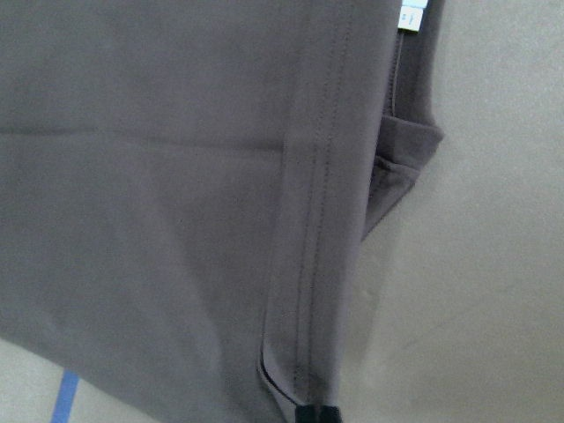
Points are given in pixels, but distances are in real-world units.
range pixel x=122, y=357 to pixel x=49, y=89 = 15.2 cm.
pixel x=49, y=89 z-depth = 22.9 cm.
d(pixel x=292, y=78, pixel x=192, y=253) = 9.4 cm.
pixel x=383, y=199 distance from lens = 17.0 cm.
